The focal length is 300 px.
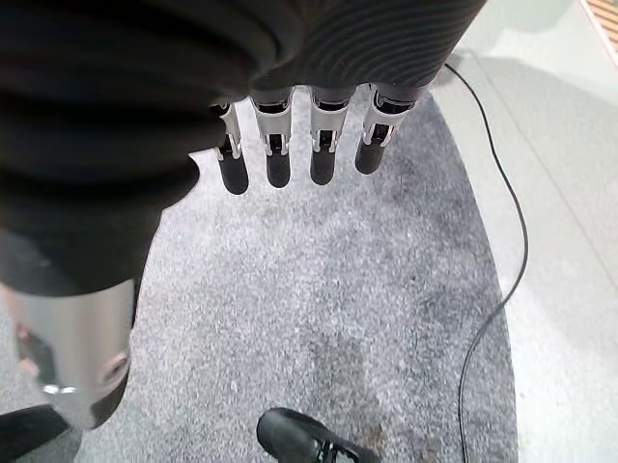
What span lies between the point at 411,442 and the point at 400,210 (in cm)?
41.0

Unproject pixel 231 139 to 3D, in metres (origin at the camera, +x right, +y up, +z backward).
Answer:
(-0.034, 0.057, -0.159)

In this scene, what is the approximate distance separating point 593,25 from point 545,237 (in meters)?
0.795

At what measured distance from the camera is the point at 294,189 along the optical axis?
683mm

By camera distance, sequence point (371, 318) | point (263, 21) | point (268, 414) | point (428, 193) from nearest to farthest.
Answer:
point (263, 21), point (268, 414), point (371, 318), point (428, 193)

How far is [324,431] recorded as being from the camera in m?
0.451

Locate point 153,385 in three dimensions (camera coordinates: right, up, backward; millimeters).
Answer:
(-246, -239, -525)

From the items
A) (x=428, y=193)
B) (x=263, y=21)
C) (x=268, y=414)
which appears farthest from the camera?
(x=428, y=193)

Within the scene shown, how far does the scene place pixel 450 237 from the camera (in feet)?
1.955

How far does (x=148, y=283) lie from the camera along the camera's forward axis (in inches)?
24.15

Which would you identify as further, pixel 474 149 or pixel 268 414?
pixel 474 149

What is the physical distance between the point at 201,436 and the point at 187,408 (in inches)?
1.92

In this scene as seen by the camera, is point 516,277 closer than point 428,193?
Yes

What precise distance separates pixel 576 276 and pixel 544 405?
0.249 metres

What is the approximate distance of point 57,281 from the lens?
44 mm

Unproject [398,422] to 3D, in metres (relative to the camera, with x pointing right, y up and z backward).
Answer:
(0.159, -0.269, -0.469)

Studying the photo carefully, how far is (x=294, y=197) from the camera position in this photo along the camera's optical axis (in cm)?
67.3

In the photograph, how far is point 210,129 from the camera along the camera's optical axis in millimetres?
61

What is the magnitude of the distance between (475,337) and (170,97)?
595 millimetres

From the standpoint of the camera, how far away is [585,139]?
68.1 centimetres

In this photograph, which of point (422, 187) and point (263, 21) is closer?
point (263, 21)

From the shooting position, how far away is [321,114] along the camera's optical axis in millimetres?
149

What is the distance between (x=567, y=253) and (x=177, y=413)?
760 millimetres
